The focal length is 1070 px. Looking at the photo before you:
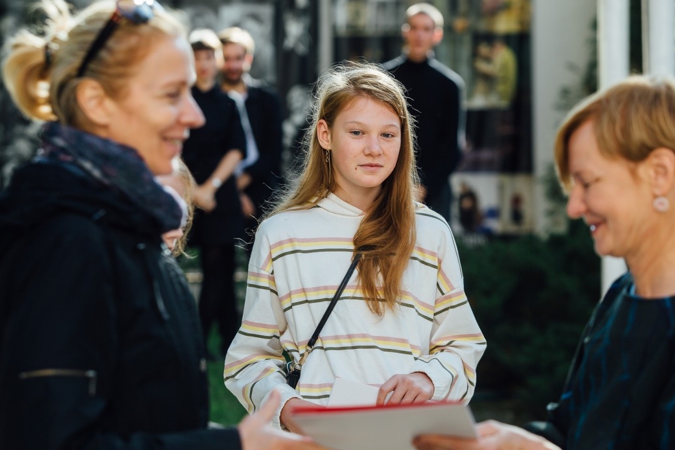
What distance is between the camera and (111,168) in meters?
2.04

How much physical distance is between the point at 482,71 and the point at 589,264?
348 centimetres

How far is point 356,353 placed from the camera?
3.11 m

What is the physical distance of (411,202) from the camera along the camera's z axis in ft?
11.1

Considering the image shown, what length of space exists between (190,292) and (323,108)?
4.76ft

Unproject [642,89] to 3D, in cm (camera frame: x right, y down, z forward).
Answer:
(62, -27, 216)

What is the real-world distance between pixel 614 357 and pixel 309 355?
116 cm

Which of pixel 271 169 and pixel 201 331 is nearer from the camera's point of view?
pixel 201 331

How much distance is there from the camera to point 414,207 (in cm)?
339

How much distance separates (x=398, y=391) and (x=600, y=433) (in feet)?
2.92

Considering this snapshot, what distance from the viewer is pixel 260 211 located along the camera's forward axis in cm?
820

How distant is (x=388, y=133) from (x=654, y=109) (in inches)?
55.0

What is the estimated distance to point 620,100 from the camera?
2173mm

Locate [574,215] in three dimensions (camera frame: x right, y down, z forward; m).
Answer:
(0.49, -0.02, 2.20)

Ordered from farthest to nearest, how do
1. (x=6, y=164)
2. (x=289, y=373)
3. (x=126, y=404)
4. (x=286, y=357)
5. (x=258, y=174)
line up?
(x=6, y=164), (x=258, y=174), (x=286, y=357), (x=289, y=373), (x=126, y=404)

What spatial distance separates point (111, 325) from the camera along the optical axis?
196cm

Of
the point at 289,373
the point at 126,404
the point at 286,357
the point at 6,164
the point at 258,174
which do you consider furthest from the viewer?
the point at 6,164

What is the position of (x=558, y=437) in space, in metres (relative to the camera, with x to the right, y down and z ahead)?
(0.49, 0.47, 2.35)

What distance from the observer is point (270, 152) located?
805 centimetres

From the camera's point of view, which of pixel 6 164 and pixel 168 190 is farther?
pixel 6 164

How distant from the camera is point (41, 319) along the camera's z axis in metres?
1.90

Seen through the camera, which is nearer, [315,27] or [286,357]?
[286,357]

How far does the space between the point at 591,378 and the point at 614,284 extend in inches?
10.7
